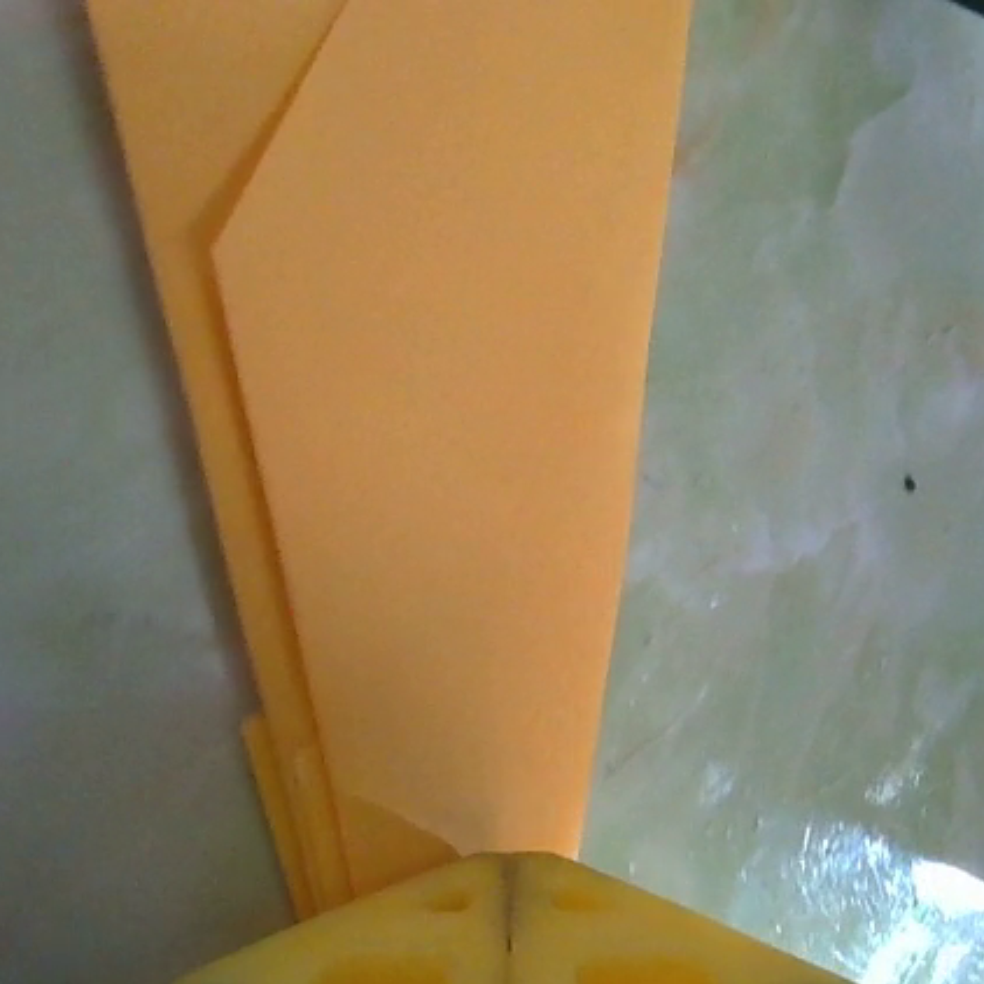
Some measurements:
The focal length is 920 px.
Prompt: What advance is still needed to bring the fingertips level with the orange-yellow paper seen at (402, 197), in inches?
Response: 0.3 in from the fingertips.

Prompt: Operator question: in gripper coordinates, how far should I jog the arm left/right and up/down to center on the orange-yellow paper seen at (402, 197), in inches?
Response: The gripper should go 0.4 in left and 2.4 in up.

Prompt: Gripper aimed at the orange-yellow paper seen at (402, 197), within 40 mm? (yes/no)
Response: No

